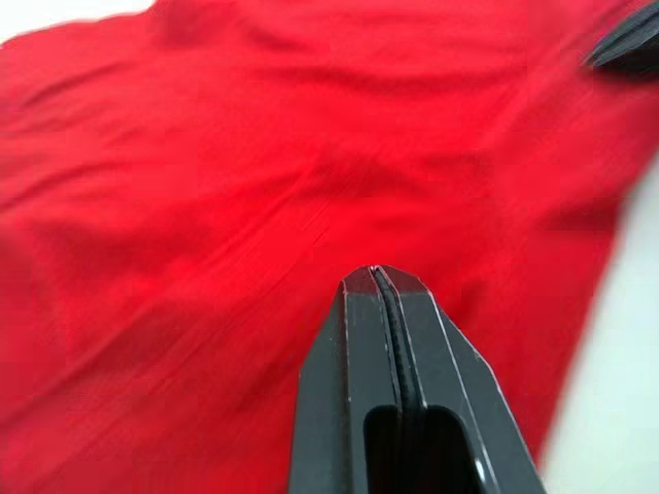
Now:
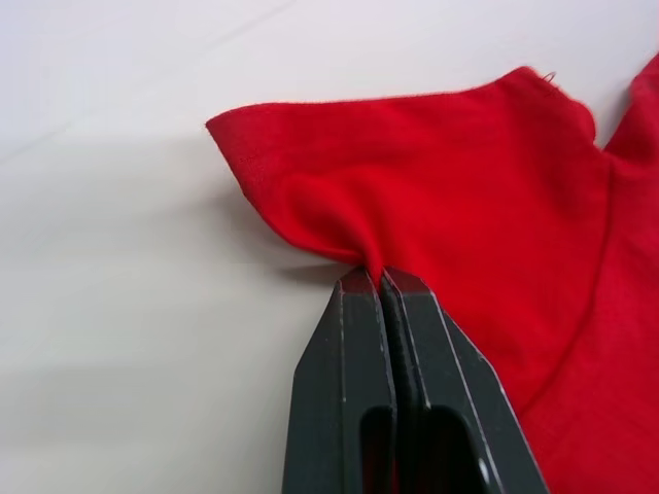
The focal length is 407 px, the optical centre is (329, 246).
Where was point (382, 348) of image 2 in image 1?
on the gripper
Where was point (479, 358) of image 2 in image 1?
on the gripper
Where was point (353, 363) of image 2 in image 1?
on the gripper
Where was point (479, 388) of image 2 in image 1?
on the gripper
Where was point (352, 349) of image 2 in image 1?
on the gripper
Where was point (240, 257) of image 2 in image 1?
out of view
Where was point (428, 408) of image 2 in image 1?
on the gripper
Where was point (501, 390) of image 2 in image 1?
on the gripper
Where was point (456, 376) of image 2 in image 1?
on the gripper
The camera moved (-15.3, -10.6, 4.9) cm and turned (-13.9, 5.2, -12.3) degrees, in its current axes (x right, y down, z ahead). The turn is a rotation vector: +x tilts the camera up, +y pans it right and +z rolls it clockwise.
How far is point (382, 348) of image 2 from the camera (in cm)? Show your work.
Same point in image 1: it moves with the camera, so can't triangulate
Estimated depth: about 6.3 cm
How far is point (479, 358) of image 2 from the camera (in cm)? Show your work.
Same point in image 1: it moves with the camera, so can't triangulate
Estimated depth: about 6.3 cm
